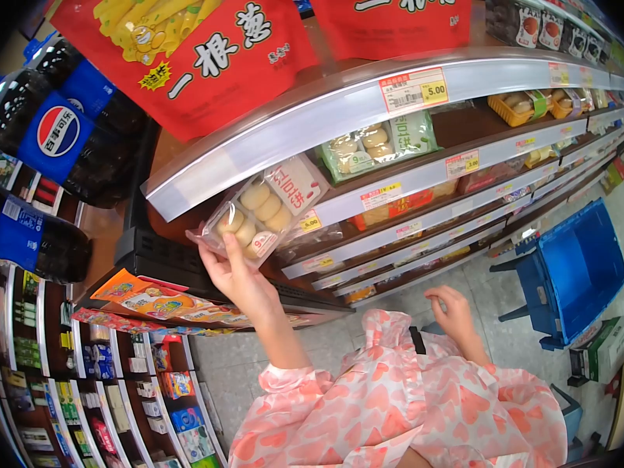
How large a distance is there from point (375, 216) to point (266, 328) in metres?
0.331

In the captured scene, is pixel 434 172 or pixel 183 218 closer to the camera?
pixel 183 218

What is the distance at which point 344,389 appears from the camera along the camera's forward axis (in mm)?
263

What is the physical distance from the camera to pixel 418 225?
50.4cm

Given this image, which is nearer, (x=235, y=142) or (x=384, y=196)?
(x=235, y=142)

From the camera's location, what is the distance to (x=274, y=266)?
60.7 cm

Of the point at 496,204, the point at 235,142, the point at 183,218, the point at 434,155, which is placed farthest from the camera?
the point at 496,204

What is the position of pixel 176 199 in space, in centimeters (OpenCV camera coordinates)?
(-14.6, -3.8, 22.6)

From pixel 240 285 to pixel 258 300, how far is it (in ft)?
0.090

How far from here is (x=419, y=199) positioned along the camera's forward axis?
466mm

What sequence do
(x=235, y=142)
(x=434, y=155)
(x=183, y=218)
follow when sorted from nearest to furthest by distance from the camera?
1. (x=235, y=142)
2. (x=183, y=218)
3. (x=434, y=155)

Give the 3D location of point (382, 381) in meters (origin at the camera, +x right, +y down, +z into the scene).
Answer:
(0.088, 0.185, 0.250)

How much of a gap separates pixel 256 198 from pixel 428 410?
1.073 feet

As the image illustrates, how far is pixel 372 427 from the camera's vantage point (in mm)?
184

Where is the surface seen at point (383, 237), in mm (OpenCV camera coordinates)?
(161, 7, 521)

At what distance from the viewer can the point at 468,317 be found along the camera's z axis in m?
0.371

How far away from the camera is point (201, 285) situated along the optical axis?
28.4cm

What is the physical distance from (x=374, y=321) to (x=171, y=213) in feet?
1.652

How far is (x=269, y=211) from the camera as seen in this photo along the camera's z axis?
29.8cm

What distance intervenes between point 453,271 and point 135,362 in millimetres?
2212

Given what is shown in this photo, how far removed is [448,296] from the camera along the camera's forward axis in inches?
14.97

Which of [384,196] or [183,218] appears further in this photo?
[384,196]

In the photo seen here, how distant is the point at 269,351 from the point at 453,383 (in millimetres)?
257
